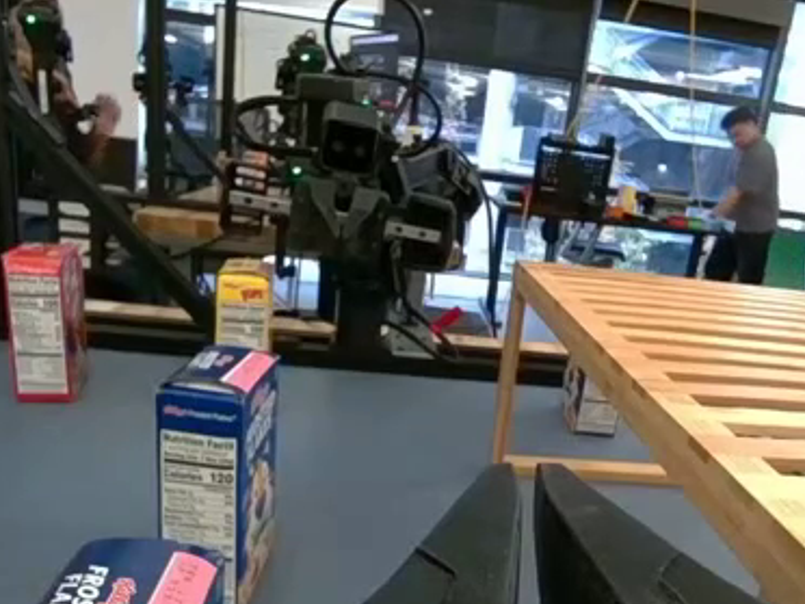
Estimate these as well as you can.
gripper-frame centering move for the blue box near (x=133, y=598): Left 10 cm and down 6 cm.
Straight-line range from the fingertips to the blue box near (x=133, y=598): 12 cm.
